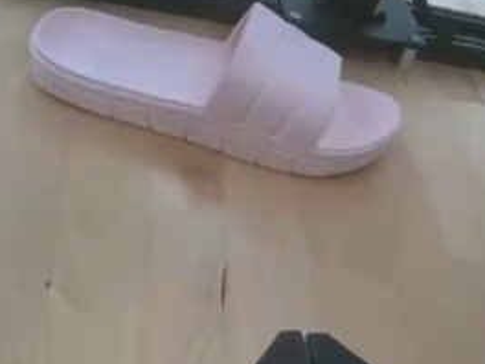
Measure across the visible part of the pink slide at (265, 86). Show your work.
Real size ≈ 24.7 cm
Edge pixels: (45, 17), (397, 128)
Size in the image = √((397 - 45)² + (128 - 17)²) = 369 px
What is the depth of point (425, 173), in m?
0.427
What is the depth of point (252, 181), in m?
0.379
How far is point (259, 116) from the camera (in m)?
0.367
